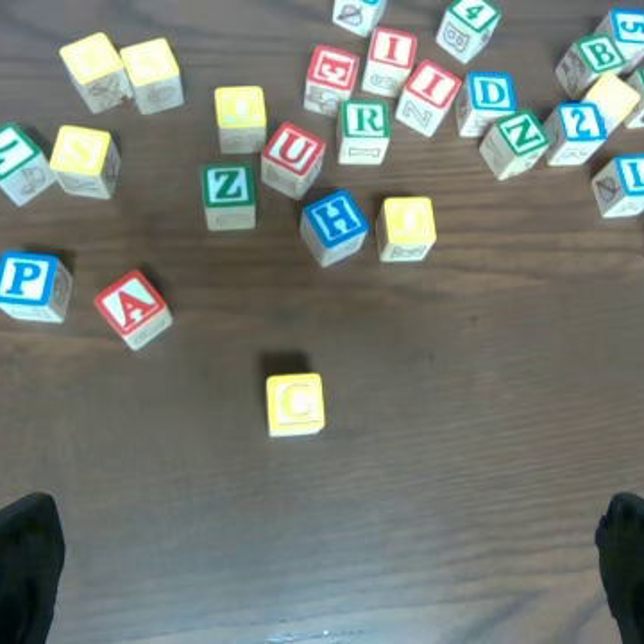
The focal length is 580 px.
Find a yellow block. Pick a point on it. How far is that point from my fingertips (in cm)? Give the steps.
Where the fingertips would meet: pixel (320, 528), depth ≈ 9.5 cm
Yellow block: pixel (296, 410), depth ≈ 31.1 cm
Ahead = object depth − fingertip depth = 31.1 − 9.5 = 21.6 cm
Right of the fingertips ≈ -1.5 cm
Down from the fingertips ≈ 1.3 cm
Straight-line distance = √(ahead² + right² + down²) = √(21.6² + (-1.5)² + 1.3²) = 21.7 cm
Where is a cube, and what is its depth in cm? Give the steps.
Position in the image: (97, 70)
Edge pixels: (73, 84), (122, 61)
Size in pixels = √((122 − 73)² + (84 − 61)²) = 54 px
Real size ≈ 3.3 cm
Distance = focal length × real size / size in pixels = 580 × 3.3 / 54 = 35.4 cm
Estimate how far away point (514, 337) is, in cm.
37.1
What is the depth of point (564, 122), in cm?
38.7
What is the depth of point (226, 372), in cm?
34.4
